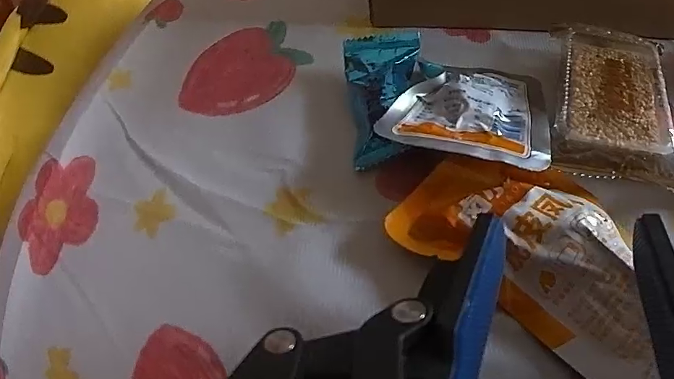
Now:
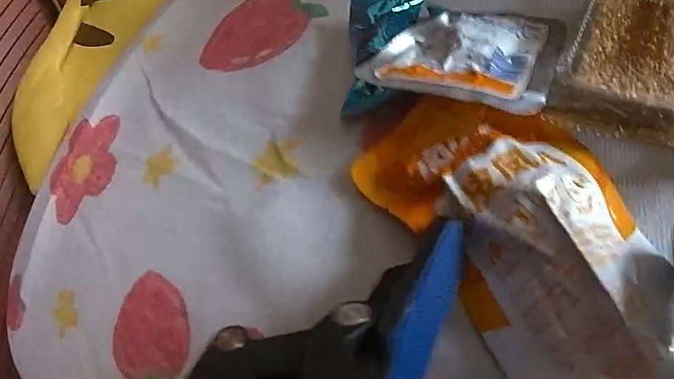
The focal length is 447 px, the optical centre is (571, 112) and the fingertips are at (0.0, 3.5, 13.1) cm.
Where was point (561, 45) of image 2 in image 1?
[542, 101]
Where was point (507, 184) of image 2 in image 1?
[554, 222]
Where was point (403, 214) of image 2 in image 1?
[452, 256]
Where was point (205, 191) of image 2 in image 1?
[216, 238]
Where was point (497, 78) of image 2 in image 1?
[507, 137]
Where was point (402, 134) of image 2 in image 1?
[429, 187]
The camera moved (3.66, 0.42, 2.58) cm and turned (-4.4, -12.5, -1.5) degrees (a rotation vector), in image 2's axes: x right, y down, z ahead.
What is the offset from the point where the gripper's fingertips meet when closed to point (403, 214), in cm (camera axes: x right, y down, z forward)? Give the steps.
Match in image 1: (452, 256)
Lens distortion: large, but it mostly cancels out here
Without the rotation = (452, 256) rotated by (4.4, 12.5, 1.5) degrees = (551, 213)
Parallax in x = 551 - 403 = 148 px
Pixels from centre = 551 - 571 = -20 px
Depth = (focal length * move right - pixels from centre * move ahead) / parallax = (447 * 3.66 - (-20) * 2.58) / 148 = (1636.02 - (-51.6)) / 148 = 1687.62 / 148 = 11.4 cm
Right of the camera ~ -4.6 cm
Down from the camera ~ 2.8 cm
Offset = (right, down, depth) - fingertips = (-4.6, 2.8, 11.4) - (0.0, 3.5, 13.1) = (-4.6, -0.7, -1.7) cm
Between the fingers? maybe
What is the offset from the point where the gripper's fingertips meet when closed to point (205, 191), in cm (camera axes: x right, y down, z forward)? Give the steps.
Match in image 1: (216, 238)
Lens distortion: too large to triangulate
Estimated depth ~ 12.6 cm
Right of the camera ~ -14.0 cm
Down from the camera ~ 3.0 cm
Offset = (right, down, depth) - fingertips = (-14.0, 3.0, 12.6) - (0.0, 3.5, 13.1) = (-14.0, -0.5, -0.5) cm
Between the fingers? no
